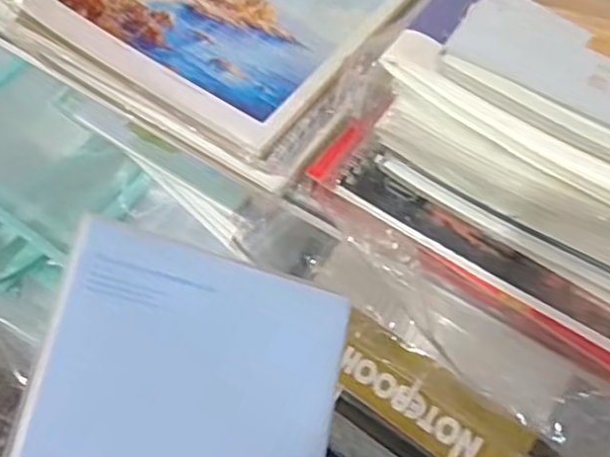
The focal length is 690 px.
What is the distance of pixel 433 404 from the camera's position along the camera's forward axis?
531 mm

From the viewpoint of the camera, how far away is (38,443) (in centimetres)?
27.0

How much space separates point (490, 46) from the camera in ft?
1.019

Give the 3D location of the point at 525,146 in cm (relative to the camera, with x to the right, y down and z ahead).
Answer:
(10.6, -4.0, 33.2)

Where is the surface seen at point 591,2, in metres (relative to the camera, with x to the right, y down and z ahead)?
(0.138, -0.109, 0.328)

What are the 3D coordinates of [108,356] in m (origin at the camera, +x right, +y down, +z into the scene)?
(-0.081, 0.052, 0.286)

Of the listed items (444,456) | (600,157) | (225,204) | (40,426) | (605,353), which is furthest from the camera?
(225,204)

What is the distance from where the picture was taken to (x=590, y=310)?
0.371 m

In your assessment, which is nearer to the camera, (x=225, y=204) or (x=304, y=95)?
(x=304, y=95)

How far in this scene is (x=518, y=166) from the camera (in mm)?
344

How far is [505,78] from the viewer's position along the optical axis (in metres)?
0.308

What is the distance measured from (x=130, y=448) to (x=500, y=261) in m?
0.216

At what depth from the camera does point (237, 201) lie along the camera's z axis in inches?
23.47

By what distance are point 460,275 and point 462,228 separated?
2.7 centimetres

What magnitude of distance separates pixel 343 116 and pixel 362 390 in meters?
0.221

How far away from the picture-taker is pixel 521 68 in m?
0.307

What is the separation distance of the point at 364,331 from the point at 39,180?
0.344 metres

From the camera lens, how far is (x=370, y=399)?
545mm

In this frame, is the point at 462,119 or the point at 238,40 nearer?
the point at 462,119

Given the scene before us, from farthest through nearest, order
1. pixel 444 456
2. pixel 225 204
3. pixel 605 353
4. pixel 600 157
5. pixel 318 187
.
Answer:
pixel 225 204
pixel 444 456
pixel 318 187
pixel 605 353
pixel 600 157

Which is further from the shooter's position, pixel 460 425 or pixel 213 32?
pixel 460 425

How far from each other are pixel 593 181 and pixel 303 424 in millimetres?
177

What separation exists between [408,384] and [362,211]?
0.626ft
